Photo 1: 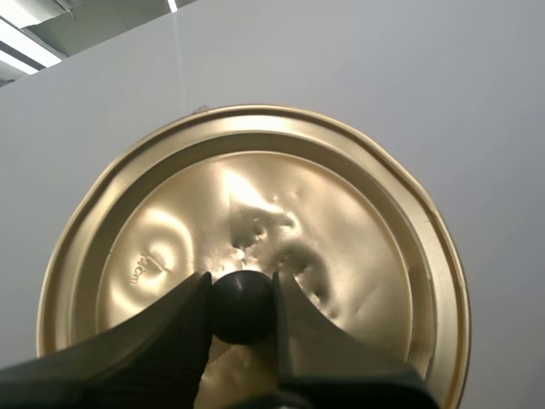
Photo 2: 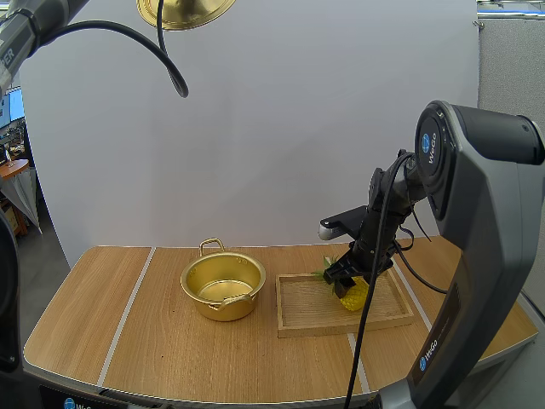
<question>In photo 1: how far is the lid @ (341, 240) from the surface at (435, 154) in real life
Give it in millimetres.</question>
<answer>282 mm</answer>
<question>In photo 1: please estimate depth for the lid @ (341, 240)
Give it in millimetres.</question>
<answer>142 mm</answer>
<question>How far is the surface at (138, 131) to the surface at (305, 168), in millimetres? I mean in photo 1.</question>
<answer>320 mm</answer>
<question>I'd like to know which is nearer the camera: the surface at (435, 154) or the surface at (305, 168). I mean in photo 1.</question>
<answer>The surface at (305, 168)</answer>
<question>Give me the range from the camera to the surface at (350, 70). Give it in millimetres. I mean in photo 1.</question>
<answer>397 mm</answer>
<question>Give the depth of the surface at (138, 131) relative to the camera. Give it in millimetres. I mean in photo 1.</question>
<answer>405 mm</answer>
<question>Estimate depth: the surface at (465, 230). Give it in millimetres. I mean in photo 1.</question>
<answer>350 mm</answer>
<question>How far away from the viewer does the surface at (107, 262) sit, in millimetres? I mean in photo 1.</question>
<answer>150 mm</answer>
